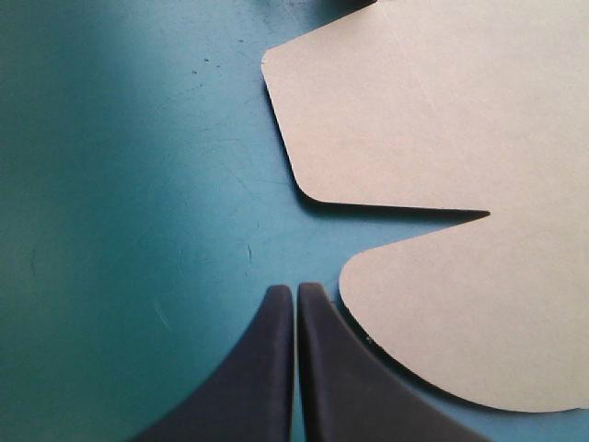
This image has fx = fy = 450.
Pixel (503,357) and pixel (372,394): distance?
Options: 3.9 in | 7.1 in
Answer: 7.1 in
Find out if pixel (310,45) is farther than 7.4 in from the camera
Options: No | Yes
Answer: Yes
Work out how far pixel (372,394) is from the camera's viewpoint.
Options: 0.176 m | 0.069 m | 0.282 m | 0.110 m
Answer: 0.069 m
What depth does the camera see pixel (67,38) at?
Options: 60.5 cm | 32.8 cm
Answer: 32.8 cm
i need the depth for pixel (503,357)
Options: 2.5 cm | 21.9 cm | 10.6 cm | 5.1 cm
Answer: 21.9 cm
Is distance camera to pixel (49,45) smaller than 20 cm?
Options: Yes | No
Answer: No
